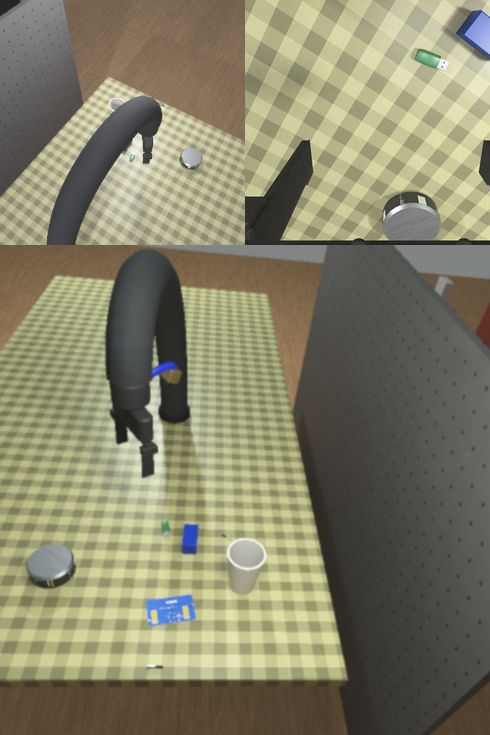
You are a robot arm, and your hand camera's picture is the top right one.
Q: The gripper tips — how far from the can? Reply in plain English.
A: The distance separating the can from the fingertips is 23.2 centimeters.
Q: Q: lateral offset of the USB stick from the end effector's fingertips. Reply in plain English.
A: The horizontal offset in the image from the tool tip to the USB stick is 5.0 centimeters right.
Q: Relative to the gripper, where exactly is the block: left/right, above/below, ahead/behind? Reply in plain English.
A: To land the fingertips on the block, translate the gripper 10.6 centimeters right, 6.5 centimeters up and 14.6 centimeters forward.
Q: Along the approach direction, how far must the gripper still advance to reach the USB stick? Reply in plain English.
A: Counting only the direction the gripper points, the USB stick is ahead of the jaw tips by 16.7 centimeters.
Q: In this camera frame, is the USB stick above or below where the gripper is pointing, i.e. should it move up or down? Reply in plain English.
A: To point right at the USB stick, the image-frame shift for the gripper is up.
